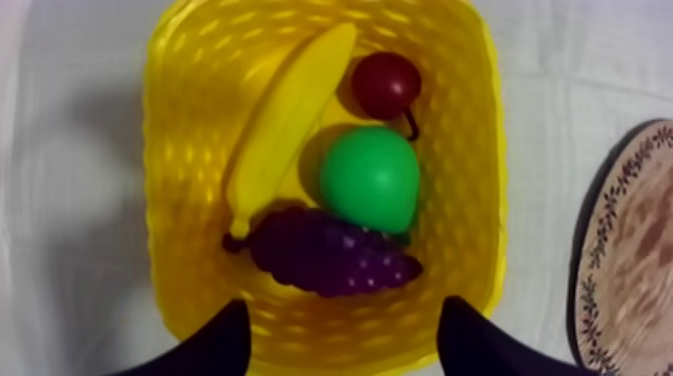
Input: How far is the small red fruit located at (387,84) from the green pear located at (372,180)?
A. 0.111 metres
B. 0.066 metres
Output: B. 0.066 metres
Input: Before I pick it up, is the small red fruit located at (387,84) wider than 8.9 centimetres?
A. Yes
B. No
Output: B. No
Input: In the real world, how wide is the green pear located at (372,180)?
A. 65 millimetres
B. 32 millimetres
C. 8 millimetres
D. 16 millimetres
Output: A. 65 millimetres
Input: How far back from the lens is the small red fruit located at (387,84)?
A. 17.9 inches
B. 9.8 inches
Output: B. 9.8 inches
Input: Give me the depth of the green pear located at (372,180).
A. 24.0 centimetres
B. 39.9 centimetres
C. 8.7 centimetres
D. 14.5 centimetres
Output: A. 24.0 centimetres
